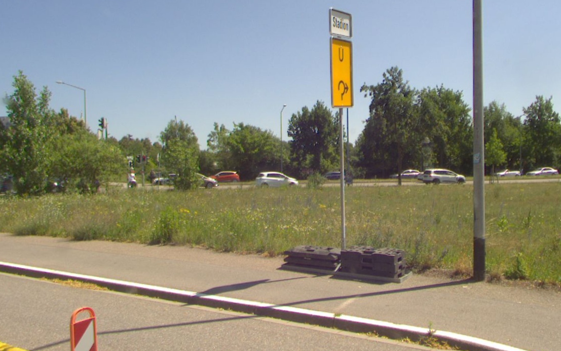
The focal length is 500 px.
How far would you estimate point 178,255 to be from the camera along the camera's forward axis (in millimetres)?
8752

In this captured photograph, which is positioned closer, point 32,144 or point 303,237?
point 303,237

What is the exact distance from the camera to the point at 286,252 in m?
8.36

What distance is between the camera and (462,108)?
72.0m

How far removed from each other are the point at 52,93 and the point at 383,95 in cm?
2881

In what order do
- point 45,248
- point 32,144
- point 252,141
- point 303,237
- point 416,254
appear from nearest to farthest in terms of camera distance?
point 416,254 → point 303,237 → point 45,248 → point 32,144 → point 252,141

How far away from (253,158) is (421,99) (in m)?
33.8

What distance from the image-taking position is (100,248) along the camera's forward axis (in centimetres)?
987

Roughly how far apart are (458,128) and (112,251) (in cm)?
6880

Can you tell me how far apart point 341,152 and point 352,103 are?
65.4 meters

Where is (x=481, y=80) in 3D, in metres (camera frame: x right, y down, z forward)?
(2.58, -1.17, 6.23)

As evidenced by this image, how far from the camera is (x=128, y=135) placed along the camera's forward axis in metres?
60.7

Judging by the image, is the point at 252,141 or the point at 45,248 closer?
the point at 45,248

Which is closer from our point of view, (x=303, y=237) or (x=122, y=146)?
(x=303, y=237)

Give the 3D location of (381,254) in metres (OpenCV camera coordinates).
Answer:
(1.34, 1.01, 6.50)

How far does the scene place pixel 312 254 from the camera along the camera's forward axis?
7.10 meters

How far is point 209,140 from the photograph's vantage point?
71592 millimetres

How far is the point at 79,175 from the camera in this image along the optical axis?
1121 inches

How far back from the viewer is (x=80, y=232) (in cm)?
1103

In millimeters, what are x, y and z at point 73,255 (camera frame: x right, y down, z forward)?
(-3688, 1373, 9163)

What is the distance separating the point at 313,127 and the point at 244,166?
12622mm

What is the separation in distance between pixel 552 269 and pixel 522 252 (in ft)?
4.61

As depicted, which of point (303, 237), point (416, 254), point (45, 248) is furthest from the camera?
point (45, 248)
